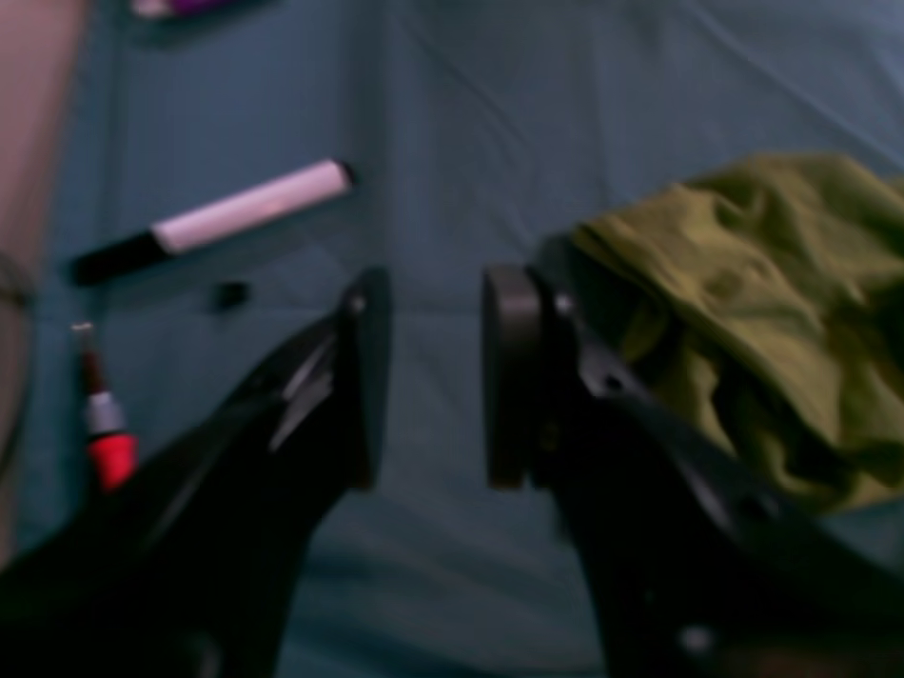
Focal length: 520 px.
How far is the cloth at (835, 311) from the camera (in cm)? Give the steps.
Real size ≈ 19.0 cm
Edges: (780, 155), (900, 494)
Size in the image = √((900 − 780)² + (494 − 155)²) = 360 px
Depth = focal length × real size ÷ size in the image = 520 × 19.0 ÷ 360 = 27.4 cm
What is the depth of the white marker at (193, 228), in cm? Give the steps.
Real size ≈ 14.6 cm
Edges: (72, 274), (350, 171)
Size in the image = √((350 − 72)² + (274 − 171)²) = 296 px
Depth = focal length × real size ÷ size in the image = 520 × 14.6 ÷ 296 = 25.6 cm
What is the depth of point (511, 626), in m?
0.245
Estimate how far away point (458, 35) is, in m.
0.329
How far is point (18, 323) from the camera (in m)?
0.253
